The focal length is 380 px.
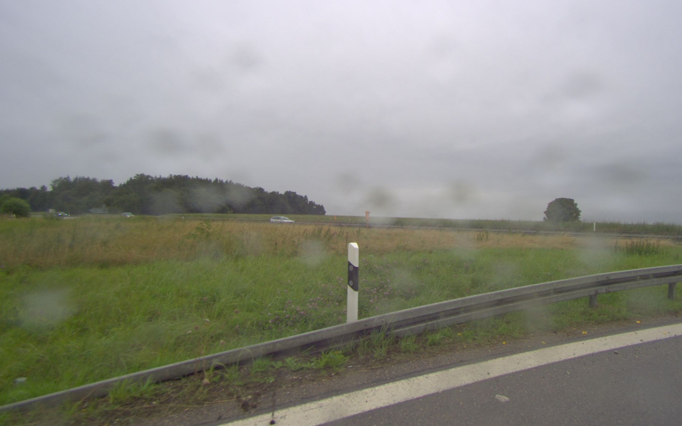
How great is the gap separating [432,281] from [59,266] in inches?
312

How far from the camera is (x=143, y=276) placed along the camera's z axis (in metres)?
6.96

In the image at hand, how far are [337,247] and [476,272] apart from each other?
5.19 meters

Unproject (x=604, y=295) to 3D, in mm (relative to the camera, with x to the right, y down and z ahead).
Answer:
(4381, 1323, 6216)

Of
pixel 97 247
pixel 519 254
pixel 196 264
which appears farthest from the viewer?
pixel 519 254

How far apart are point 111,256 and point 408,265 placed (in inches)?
278

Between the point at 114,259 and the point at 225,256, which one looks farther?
the point at 225,256

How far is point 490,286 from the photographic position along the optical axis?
23.6 feet

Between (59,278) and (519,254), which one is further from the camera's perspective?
(519,254)

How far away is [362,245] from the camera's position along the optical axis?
1249 cm

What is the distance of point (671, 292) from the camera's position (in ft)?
22.4

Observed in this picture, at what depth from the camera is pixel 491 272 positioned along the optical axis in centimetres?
778

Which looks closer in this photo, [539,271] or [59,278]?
[59,278]

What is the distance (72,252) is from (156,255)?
5.75 feet

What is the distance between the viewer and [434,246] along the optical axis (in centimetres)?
1207

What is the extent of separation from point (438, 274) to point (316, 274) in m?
2.60

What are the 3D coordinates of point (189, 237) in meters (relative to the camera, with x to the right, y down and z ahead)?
(-4.32, 0.66, 11.01)

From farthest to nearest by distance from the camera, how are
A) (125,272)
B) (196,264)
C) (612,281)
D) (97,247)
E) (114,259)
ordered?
(97,247) > (114,259) > (196,264) > (125,272) > (612,281)

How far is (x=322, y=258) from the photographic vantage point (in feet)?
31.8

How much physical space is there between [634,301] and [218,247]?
9.47 meters

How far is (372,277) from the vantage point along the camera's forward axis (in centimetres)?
672

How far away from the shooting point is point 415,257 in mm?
9410

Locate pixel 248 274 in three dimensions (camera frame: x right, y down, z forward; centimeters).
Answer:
(-182, 115, 755)
